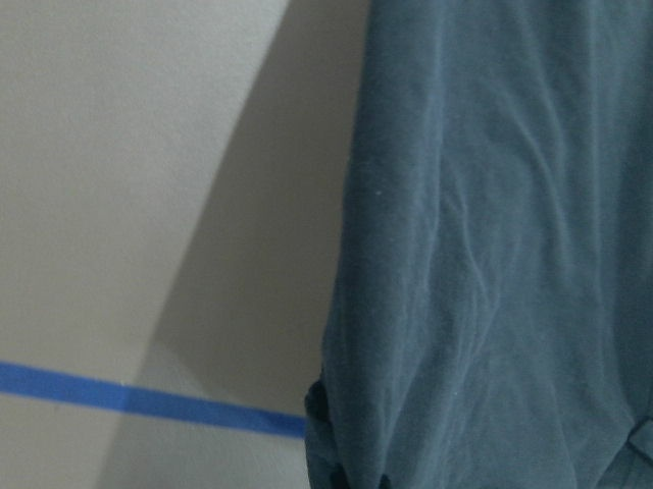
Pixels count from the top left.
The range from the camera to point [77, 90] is 6.0in.
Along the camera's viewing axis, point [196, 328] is 7.2in out.
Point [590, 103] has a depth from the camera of 9.7in.
